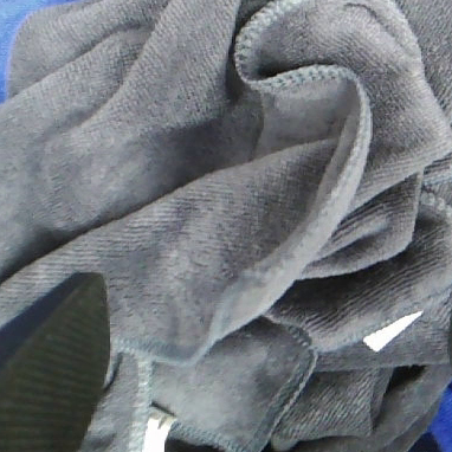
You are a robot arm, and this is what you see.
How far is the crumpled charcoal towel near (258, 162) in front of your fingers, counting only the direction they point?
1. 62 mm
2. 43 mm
1
